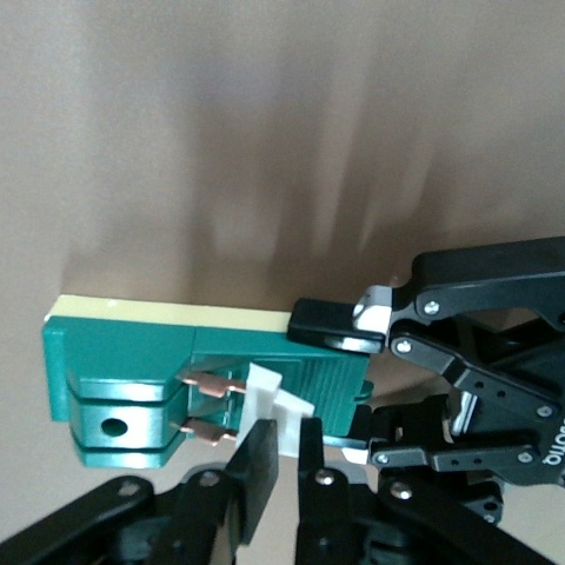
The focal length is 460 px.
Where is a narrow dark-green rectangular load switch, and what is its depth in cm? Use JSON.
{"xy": [146, 376], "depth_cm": 14.7}
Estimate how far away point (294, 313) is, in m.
0.171
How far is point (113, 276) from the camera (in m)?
0.172
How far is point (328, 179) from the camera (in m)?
0.166
